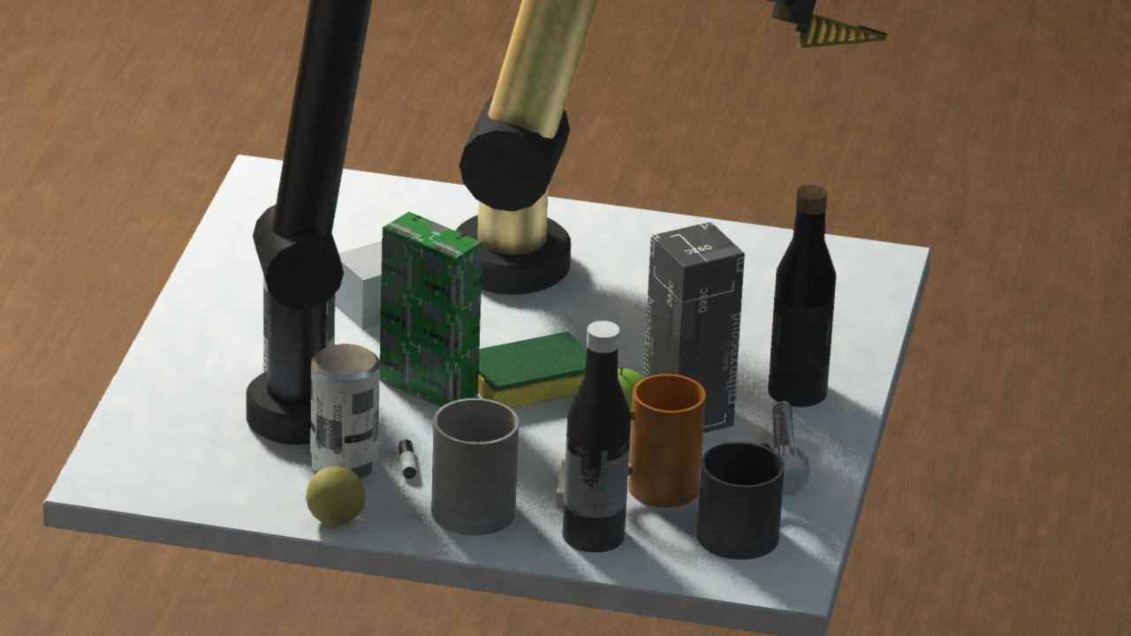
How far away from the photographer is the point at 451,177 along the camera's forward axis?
640.4 cm

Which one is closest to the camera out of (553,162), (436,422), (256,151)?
(436,422)

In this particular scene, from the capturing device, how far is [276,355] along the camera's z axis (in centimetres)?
458.8

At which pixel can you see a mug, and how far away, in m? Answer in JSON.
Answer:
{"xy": [740, 500], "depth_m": 4.433}

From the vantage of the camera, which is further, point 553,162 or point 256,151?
point 256,151

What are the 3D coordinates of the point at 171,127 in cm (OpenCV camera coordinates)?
(-54.5, -26.4, 649.6)

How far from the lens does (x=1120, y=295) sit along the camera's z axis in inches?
244.05

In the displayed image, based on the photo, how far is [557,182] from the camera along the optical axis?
640.4 centimetres

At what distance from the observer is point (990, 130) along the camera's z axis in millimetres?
6576

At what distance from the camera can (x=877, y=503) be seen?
226.25 inches

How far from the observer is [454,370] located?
465.0cm

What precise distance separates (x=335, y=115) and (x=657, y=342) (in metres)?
0.418

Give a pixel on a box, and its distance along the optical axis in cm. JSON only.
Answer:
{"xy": [696, 314], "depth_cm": 457.6}

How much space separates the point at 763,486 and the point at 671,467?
122mm

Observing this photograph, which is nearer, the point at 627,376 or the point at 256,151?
the point at 627,376

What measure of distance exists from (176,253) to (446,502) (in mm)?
1791

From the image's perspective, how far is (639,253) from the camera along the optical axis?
4.956 m

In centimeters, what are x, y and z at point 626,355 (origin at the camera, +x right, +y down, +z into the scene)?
(6.2, 3.8, 477.9)

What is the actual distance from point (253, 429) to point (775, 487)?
540mm
